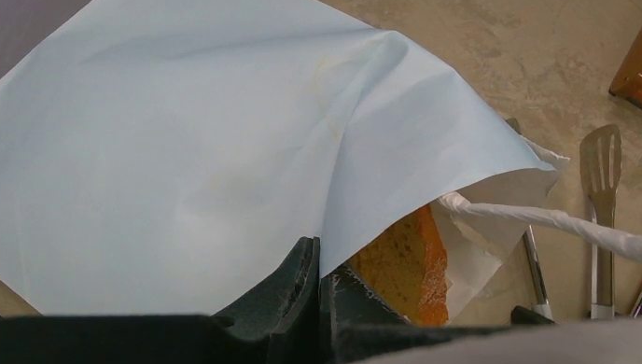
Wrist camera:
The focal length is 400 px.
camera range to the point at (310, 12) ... 27 centimetres
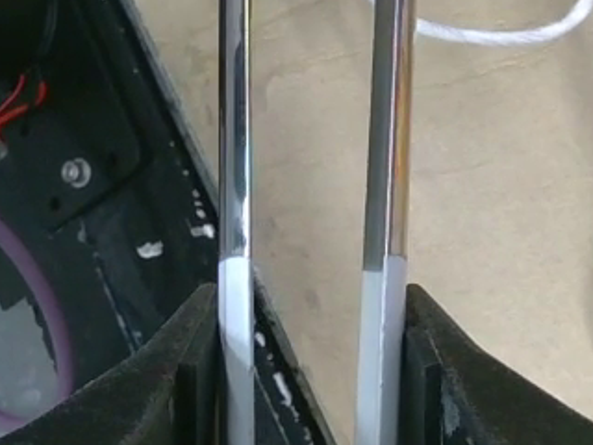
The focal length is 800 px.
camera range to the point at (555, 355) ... 28 centimetres
